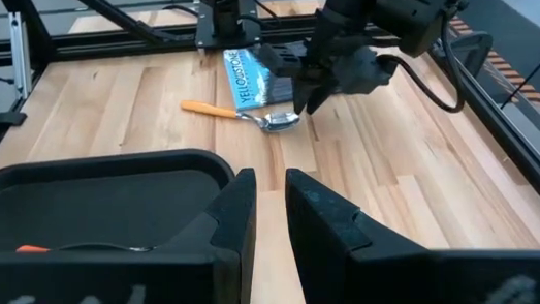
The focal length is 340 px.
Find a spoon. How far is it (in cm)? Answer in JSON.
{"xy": [278, 121], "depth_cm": 49.8}
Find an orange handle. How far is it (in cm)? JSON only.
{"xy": [193, 105], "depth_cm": 53.8}
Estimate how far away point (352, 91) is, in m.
0.402
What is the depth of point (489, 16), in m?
2.418
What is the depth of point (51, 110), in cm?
56.0
